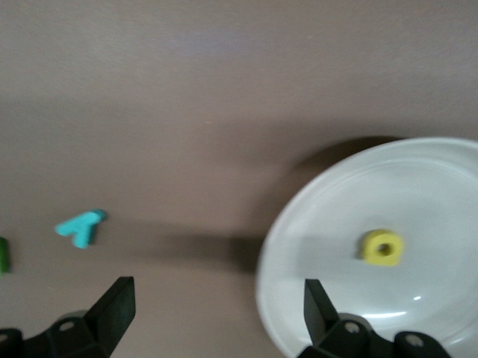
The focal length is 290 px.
Q1. Gripper needs to face the beige plate seen at 299,224. What's the shift across and up/down? No need to be exact.
A1. Approximately 0.05 m to the right and 0.02 m up.

Q2. Determine the left-right offset of the yellow rounded letter seen at 382,248 from the fingertips. No need to be exact.
A2. I'd say 0.11 m to the right.

Q3. How far ahead of the fingertips, along the approach axis, is the beige plate seen at 299,224? No need to be exact.
A3. Looks like 0.04 m.

